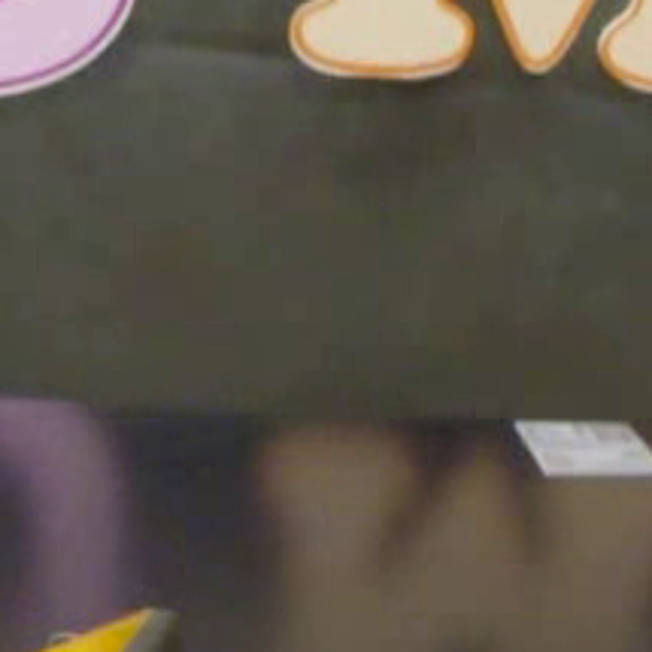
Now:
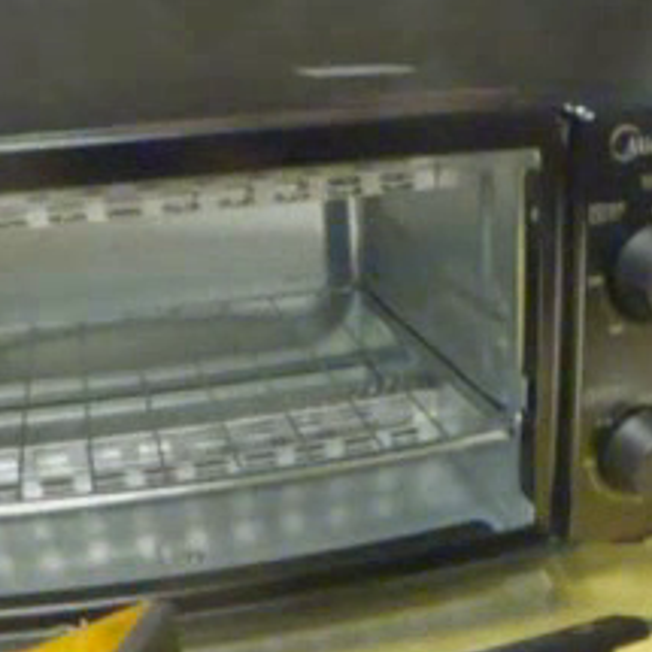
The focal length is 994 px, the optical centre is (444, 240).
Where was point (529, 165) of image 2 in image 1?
out of view
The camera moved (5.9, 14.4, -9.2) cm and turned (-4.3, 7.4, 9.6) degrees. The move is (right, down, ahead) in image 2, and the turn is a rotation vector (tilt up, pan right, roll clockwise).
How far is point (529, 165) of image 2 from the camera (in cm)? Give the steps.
Match in image 1: out of view, so can't triangulate
Depth ≈ 30.9 cm
